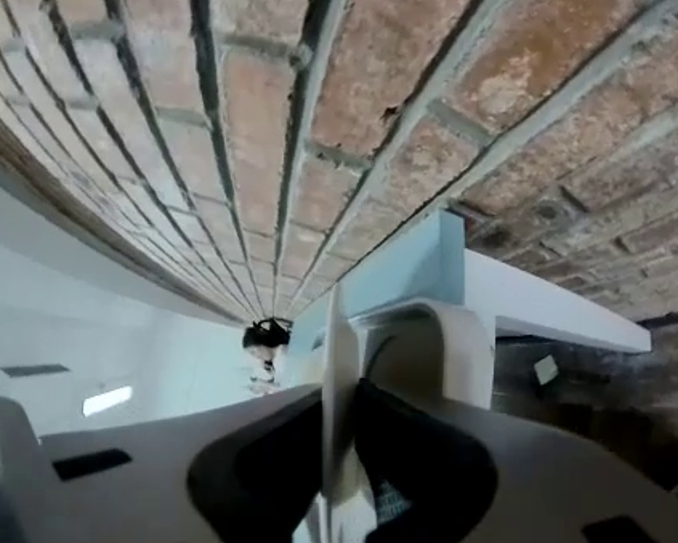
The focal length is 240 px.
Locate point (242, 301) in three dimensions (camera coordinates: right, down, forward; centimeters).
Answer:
(-46.2, 14.8, 112.2)

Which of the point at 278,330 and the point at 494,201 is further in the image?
the point at 278,330

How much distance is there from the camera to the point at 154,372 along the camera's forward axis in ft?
9.749

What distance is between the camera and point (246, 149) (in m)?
0.170

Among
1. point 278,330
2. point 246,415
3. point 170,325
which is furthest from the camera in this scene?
point 170,325

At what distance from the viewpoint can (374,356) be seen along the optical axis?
7.23 inches

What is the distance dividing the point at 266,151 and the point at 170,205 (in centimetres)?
21.0

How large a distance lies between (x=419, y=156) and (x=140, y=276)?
107.4 centimetres

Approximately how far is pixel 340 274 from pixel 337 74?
0.335 meters

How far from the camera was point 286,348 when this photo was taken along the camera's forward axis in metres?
1.529

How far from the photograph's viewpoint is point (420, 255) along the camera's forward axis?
0.188m

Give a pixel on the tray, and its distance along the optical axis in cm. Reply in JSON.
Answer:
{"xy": [459, 330], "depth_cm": 10.2}

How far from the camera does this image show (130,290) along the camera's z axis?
0.761m

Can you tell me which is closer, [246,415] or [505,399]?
[246,415]

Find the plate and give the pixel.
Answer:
(335, 410)

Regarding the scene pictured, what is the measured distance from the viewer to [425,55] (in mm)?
84

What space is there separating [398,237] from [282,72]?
0.626 feet

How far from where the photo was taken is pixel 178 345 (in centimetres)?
314.9

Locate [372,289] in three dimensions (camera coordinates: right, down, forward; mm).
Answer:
(39, 21, 276)
